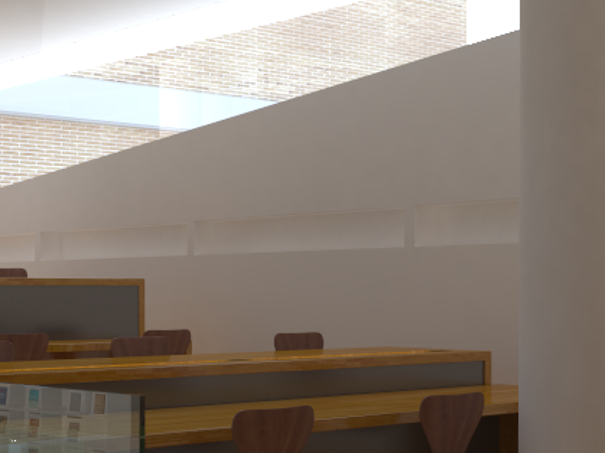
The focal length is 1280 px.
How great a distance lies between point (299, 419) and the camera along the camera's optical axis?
4.60m

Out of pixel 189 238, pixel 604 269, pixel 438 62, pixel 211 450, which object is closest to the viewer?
pixel 604 269

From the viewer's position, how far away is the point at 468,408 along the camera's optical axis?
206 inches

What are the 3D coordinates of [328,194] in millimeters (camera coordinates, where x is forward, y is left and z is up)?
(8660, -169, 214)

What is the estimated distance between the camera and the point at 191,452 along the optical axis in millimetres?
5471

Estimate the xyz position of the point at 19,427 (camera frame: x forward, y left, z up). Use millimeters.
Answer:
(4450, 1004, -714)

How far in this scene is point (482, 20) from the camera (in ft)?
26.0

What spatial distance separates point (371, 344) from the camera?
832cm

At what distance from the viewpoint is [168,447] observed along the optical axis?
5.38 meters

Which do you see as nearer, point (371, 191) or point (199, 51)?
point (371, 191)

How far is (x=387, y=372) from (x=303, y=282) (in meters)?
2.45

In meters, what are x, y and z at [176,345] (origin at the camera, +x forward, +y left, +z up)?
(8.22, 0.81, -0.77)

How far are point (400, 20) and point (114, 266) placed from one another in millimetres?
3376

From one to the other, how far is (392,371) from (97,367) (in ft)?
5.39

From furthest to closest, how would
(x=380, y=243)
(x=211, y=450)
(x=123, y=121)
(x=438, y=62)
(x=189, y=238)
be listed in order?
(x=123, y=121), (x=189, y=238), (x=380, y=243), (x=438, y=62), (x=211, y=450)

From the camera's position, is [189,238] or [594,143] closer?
[594,143]

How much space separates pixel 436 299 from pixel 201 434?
3.57m

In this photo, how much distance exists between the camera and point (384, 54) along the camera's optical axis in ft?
27.9

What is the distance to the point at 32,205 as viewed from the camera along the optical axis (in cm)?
1138

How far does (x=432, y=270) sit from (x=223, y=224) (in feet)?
7.56

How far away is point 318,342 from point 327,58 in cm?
224

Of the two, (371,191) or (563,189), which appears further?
(371,191)

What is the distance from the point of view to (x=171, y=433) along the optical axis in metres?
4.49
